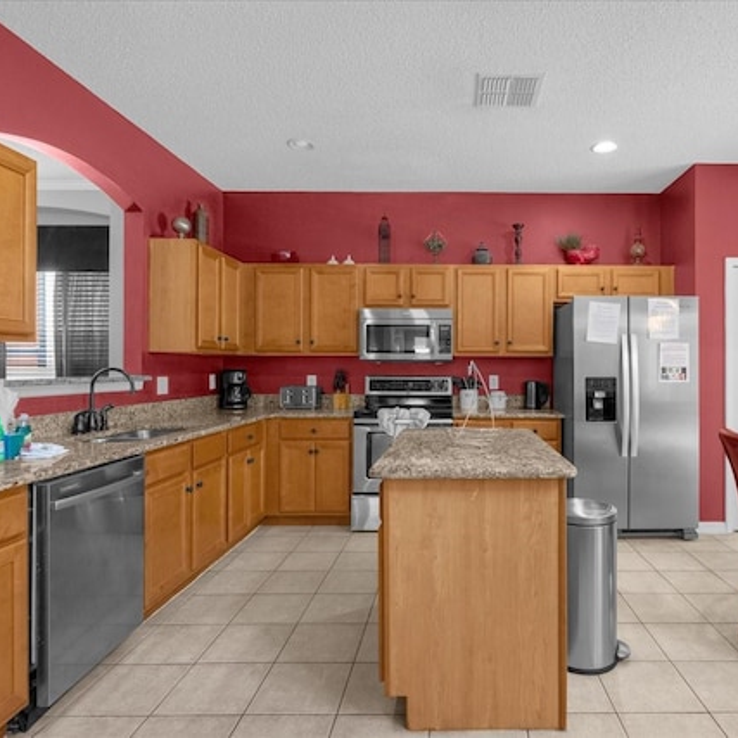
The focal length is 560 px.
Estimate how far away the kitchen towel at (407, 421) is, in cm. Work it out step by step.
Endpoints: (378, 424), (430, 419)
True span ≈ 30.0 cm
Span in pixels = √((430 - 378)² + (424 - 419)²) = 52 px
Depth = focal length × true span / span in pixels = 560 × 30.0 / 52 = 323.1 cm
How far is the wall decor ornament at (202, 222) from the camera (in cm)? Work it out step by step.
Endpoints: (201, 202), (201, 243)
True span ≈ 30.1 cm
Span in pixels = 243 - 202 = 41 px
Depth = focal length × true span / span in pixels = 560 × 30.1 / 41 = 411.1 cm
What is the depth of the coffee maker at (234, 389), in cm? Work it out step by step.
Endpoints: (234, 368), (234, 410)
True span ≈ 35.5 cm
Span in pixels = 410 - 368 = 42 px
Depth = focal length × true span / span in pixels = 560 × 35.5 / 42 = 473.3 cm
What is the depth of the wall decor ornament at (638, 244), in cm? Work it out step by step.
Endpoints: (638, 228), (638, 263)
True span ≈ 30.8 cm
Span in pixels = 263 - 228 = 35 px
Depth = focal length × true span / span in pixels = 560 × 30.8 / 35 = 492.8 cm
